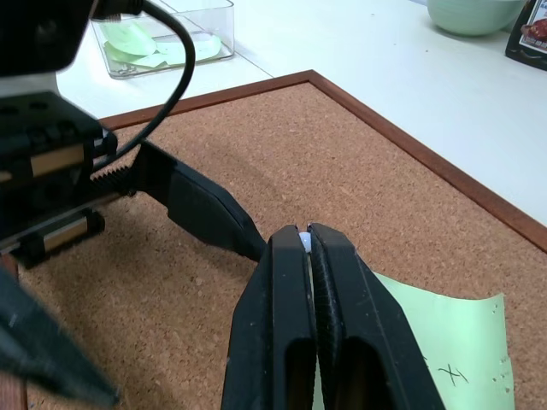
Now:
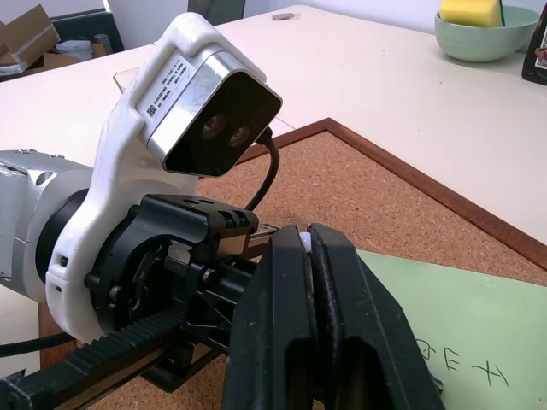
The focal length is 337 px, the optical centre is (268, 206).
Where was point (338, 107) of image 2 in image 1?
[322, 62]
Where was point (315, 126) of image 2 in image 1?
[297, 77]
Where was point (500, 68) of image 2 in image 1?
[485, 44]
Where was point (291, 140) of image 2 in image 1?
[271, 87]
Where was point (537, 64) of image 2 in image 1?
[521, 42]
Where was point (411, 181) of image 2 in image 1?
[389, 137]
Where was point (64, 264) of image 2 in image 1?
out of view
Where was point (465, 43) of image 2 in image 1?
[455, 13]
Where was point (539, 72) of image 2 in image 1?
[522, 50]
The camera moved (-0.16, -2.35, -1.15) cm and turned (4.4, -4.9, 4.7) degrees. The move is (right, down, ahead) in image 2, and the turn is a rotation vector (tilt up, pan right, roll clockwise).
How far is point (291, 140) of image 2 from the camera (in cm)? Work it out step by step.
Same point in image 1: (271, 87)
Lens distortion: small
Corrected for the turn = (271, 87) rotated by (-4.4, 4.9, -4.7) degrees = (291, 114)
Disparity in y = 114 - 140 = -26 px
Pixels from centre = 114 - 206 = -92 px
Depth = (focal length * move down - pixels from centre * move ahead) / disparity = (337 * (-2.35) - (-92) * (-1.15)) / (-26) = (-791.95 - 105.8) / (-26) = -897.75 / (-26) = 34.5 cm
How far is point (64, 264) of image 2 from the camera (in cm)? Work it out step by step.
Same point in image 1: out of view, so can't triangulate
Depth ≈ 10.9 cm
